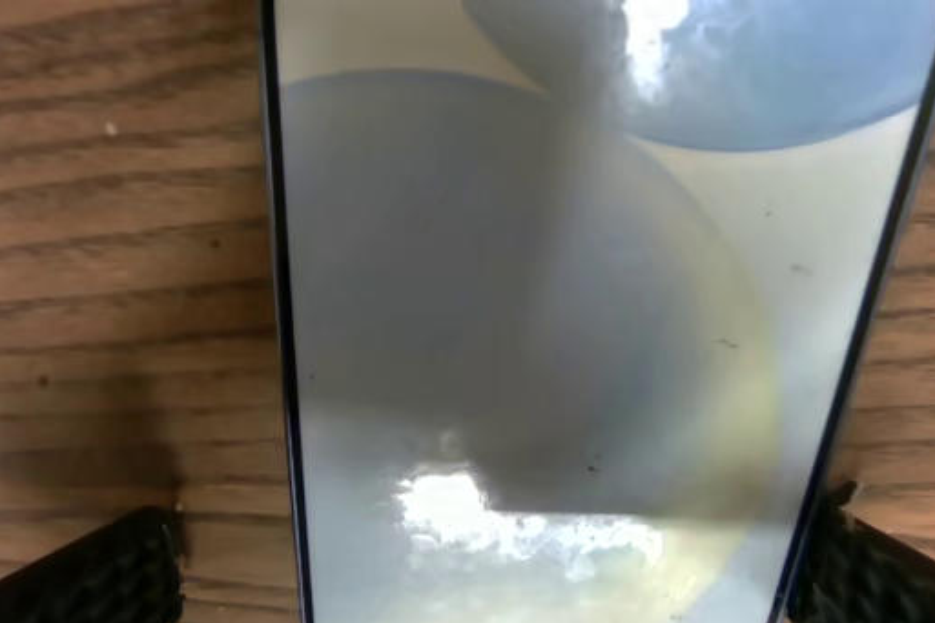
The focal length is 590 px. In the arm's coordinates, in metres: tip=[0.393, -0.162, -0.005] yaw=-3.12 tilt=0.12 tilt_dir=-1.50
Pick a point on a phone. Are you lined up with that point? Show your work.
Phone: pixel (500, 565)
Spot straight below the gripper: (458, 538)
Gap right in the image ≈ 0.007 m
Gap up in the image ≈ -0.004 m
Image right, in the arm's axes = (cos(yaw), sin(yaw)) = (cos(-3.12), sin(-3.12)) = (-1.000, -0.022)
Image up, in the arm's axes = (-sin(yaw), cos(yaw)) = (0.022, -1.000)
Move = gap right × image right + gap up × image up = 0.007 × (-1.000, -0.022) + (-0.004) × (0.022, -1.000) = (-0.007, 0.004) m
Goal = tip + move = (0.393, -0.162) + (-0.007, 0.004) = (0.386, -0.158) m
Length of the move = √((-0.007)² + 0.004²) = 0.008 m
Lined up (within 0.02 m)? 0.008 < 0.02, so yes
